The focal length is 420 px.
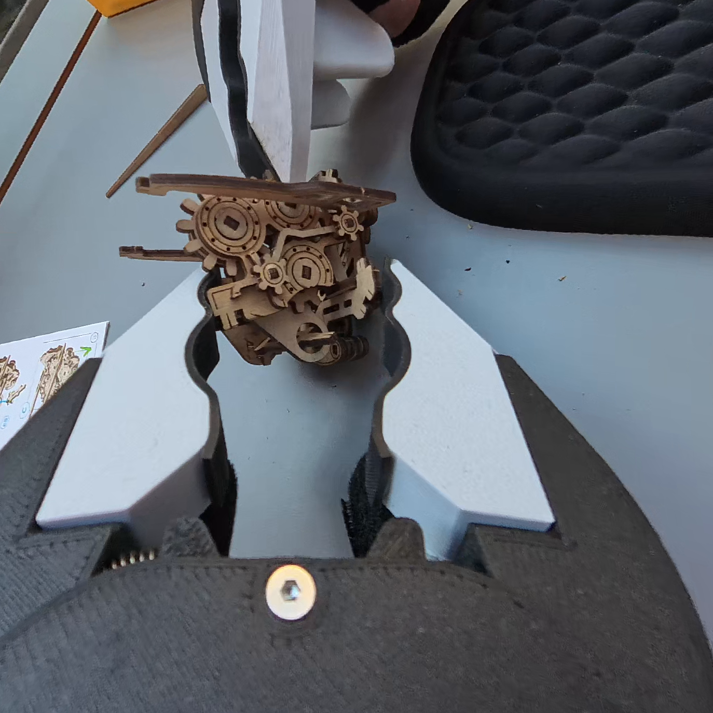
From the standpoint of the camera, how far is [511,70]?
16.0cm

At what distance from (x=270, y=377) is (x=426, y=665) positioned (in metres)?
0.143

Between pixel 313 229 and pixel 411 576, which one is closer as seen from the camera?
pixel 411 576

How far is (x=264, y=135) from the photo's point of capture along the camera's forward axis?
0.118 m

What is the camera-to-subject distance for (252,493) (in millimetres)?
173

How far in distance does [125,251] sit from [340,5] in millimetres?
113

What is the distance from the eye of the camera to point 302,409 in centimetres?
17.4

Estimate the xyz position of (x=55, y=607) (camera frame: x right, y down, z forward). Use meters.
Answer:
(-0.036, 0.029, 0.049)

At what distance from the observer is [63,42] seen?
1.278ft

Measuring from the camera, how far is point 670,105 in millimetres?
136

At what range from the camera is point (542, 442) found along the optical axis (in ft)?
0.262

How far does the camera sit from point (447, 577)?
57mm

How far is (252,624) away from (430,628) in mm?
20

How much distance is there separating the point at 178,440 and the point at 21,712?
1.43 inches

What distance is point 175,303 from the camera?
10.3 centimetres

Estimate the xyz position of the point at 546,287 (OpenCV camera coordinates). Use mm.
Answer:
(64, -26, 154)

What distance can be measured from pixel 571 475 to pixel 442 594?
3.2cm

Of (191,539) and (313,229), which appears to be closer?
(191,539)

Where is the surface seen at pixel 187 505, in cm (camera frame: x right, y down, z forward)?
(-2.9, 2.4, 7.1)

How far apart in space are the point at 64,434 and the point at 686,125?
0.184 m
